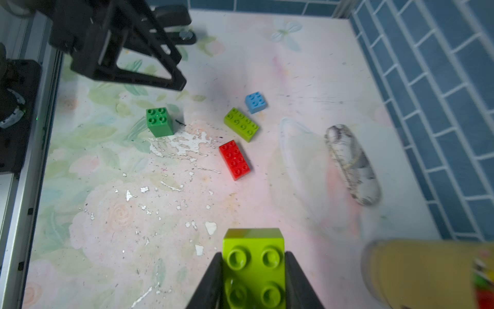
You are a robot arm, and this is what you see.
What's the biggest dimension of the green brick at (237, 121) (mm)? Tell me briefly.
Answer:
63 mm end to end.
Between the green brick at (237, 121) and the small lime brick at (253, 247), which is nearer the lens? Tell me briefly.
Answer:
the small lime brick
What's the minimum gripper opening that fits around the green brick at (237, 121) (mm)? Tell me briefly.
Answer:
The green brick at (237, 121): about 36 mm.
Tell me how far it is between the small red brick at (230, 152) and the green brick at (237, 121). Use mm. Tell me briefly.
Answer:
Around 62 mm.
